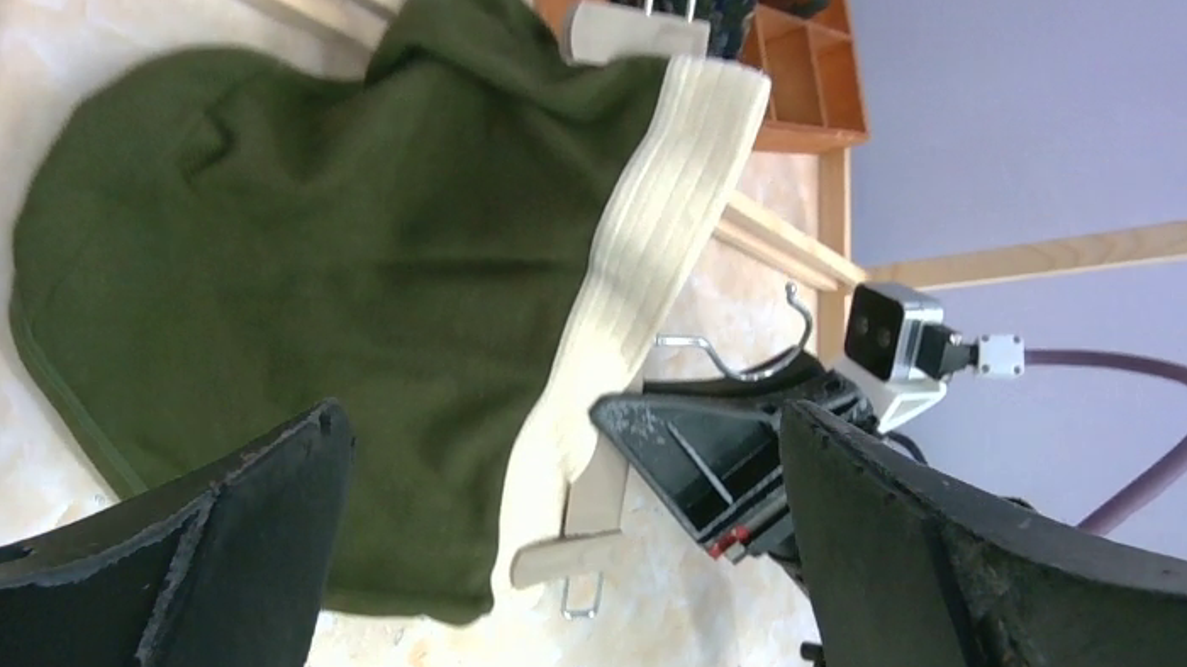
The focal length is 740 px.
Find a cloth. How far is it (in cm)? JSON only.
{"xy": [406, 240], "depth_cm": 29.9}
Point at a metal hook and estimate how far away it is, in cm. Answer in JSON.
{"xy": [770, 372], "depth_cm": 35.7}
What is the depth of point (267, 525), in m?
0.11
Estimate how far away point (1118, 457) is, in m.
0.63
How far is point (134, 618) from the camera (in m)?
0.07
